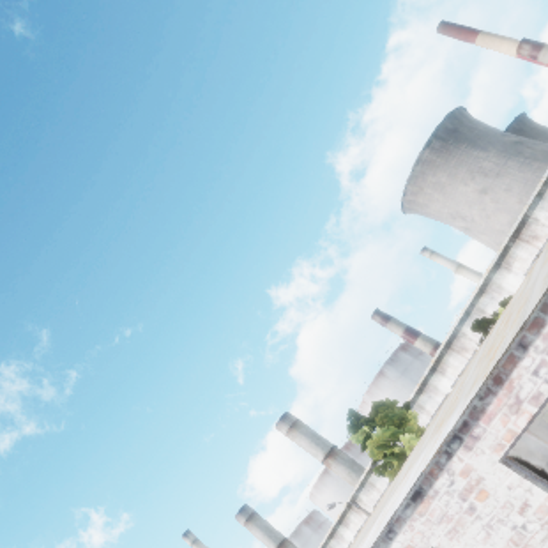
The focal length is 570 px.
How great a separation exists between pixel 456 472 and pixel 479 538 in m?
1.09

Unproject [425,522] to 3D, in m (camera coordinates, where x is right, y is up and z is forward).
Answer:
(2.43, -4.17, 9.53)

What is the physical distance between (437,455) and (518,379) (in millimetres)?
1794

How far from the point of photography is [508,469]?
871 centimetres

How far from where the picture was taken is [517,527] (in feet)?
28.8

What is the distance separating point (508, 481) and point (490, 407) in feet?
3.79

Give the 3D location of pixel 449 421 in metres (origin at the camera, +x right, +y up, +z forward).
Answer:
(2.85, -2.55, 9.88)

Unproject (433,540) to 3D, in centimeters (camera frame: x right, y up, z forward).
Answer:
(257, -446, 951)

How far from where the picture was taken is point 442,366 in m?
44.6

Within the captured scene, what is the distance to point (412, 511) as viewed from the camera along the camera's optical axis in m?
9.62

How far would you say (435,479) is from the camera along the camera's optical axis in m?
9.32

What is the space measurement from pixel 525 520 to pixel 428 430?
5.76 m

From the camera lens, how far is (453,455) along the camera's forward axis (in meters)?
9.10

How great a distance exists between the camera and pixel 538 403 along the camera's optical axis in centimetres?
836

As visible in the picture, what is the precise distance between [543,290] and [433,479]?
3.43m

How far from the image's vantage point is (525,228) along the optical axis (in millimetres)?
40277

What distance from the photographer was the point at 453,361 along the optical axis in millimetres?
44085
